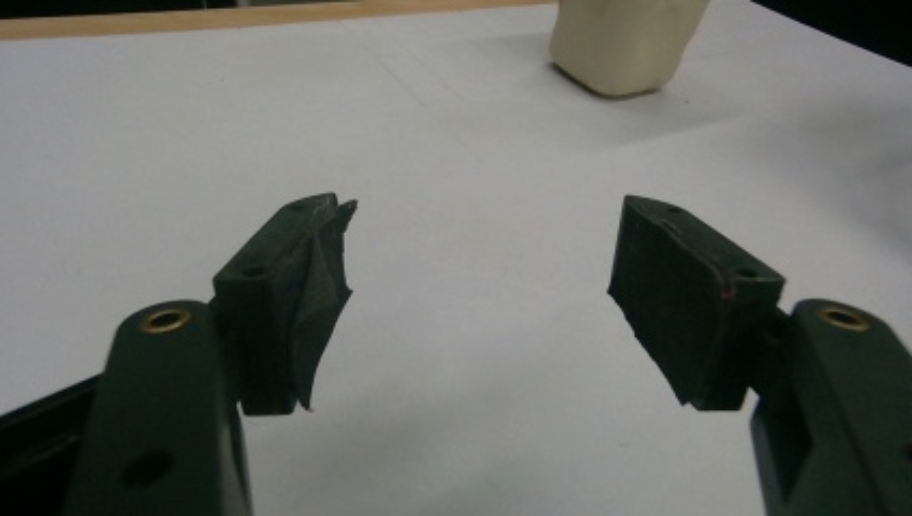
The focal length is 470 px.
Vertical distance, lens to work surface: 148 millimetres
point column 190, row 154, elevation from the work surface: 0 millimetres
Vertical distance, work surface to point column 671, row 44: 40 millimetres
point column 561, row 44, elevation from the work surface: 24 millimetres
